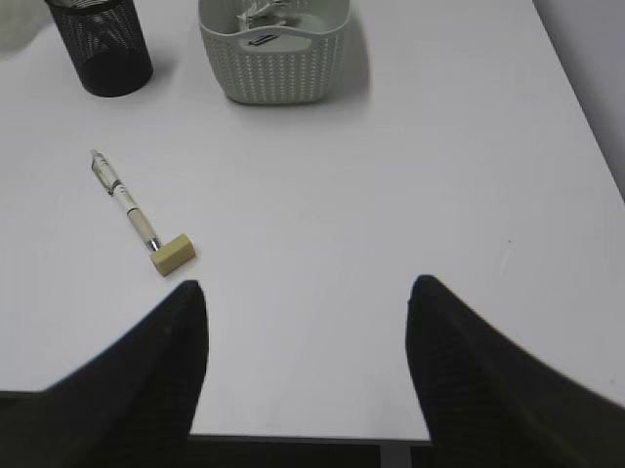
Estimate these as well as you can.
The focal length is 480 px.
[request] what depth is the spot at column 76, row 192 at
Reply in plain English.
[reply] It's roughly 16.9 inches from the lens.
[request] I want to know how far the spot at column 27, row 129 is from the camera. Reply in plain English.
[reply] I'd say 18.8 inches.
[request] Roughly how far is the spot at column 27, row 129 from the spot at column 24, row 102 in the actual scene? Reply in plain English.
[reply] Around 1.7 inches.
